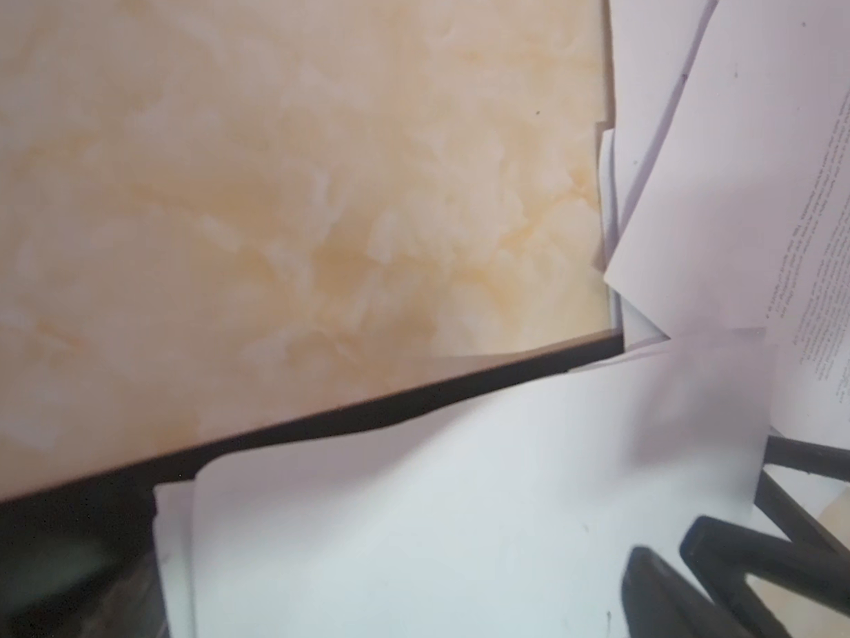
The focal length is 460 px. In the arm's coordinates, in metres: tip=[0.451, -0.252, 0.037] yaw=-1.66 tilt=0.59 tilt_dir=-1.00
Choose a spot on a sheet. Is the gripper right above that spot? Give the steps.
Sheet: pixel (408, 563)
Spot straight below the gripper: (354, 528)
Offset right in the image ≈ 0.015 m
Offset up in the image ≈ -0.014 m
Image right, in the arm's axes = (cos(yaw), sin(yaw)) = (cos(-1.66), sin(-1.66)) = (-0.089, -0.996)
Image up, in the arm's axes = (-sin(yaw), cos(yaw)) = (0.996, -0.089)
Move = offset right × image right + offset up × image up = 0.015 × (-0.089, -0.996) + (-0.014) × (0.996, -0.089) = (-0.015, -0.014) m
New position = tip + move = (0.451, -0.252) + (-0.015, -0.014) = (0.436, -0.266) m
Distance to move = √((-0.015)² + (-0.014)²) = 0.021 m
Lined up (within 0.02 m)? 0.021 ≥ 0.02, so no
